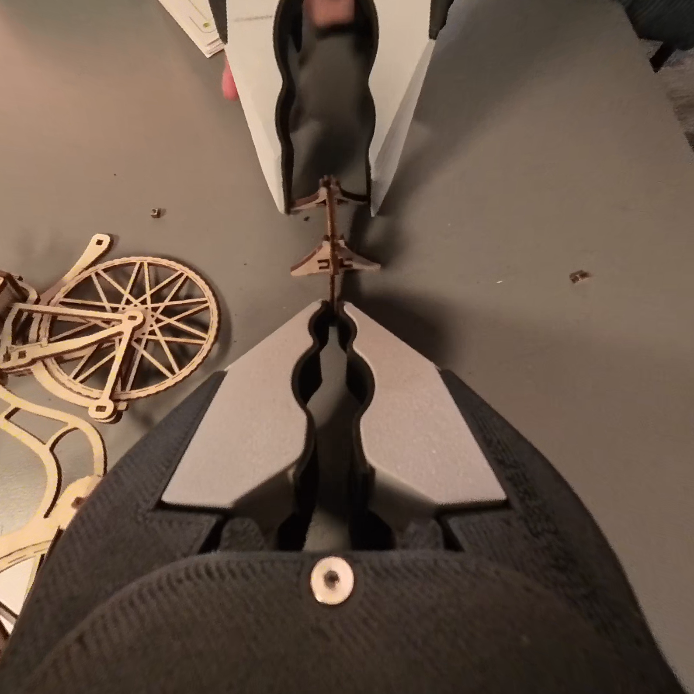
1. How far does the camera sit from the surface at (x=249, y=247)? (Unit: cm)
~16.4 centimeters.
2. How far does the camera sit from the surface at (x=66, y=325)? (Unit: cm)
~14.4 centimeters.
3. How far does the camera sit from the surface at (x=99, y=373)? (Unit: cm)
~14.6 centimeters.
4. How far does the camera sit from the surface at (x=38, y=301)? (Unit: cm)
~14.0 centimeters.
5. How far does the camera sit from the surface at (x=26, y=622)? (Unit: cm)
~4.8 centimeters.
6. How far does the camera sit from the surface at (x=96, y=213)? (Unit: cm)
~17.0 centimeters.
